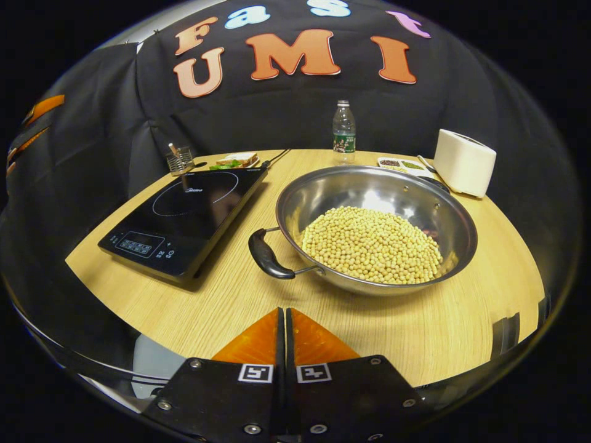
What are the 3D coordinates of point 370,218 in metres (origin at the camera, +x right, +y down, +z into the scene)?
(0.127, -0.006, 0.318)

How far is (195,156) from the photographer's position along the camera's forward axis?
92.8 centimetres

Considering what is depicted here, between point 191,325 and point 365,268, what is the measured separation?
238 millimetres

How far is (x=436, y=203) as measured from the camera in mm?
267

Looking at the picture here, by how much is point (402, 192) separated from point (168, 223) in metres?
0.415

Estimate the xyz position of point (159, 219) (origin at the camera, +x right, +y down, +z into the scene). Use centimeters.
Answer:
(-24.3, -0.5, 29.4)

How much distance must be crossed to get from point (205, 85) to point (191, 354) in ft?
3.563

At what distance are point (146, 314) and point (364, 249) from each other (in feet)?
1.110

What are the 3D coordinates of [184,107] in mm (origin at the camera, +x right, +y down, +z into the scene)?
(-555, -673, 730)

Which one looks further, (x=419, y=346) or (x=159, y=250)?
(x=159, y=250)

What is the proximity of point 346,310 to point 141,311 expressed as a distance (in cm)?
29.2

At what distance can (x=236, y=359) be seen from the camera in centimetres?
7.6

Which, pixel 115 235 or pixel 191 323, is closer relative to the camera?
pixel 191 323

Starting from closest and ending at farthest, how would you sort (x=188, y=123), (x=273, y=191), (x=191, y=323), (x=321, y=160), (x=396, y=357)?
(x=396, y=357)
(x=191, y=323)
(x=273, y=191)
(x=321, y=160)
(x=188, y=123)

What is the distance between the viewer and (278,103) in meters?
0.685

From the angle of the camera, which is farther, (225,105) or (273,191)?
(225,105)

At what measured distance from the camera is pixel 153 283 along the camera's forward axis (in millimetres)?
243

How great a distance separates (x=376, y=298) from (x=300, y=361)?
169mm

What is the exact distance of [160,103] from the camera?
27.51 inches

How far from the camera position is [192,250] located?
23.2 cm

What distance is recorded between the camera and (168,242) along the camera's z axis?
0.247 metres

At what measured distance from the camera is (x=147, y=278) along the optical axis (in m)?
0.251

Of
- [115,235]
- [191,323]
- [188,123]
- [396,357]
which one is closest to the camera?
[396,357]
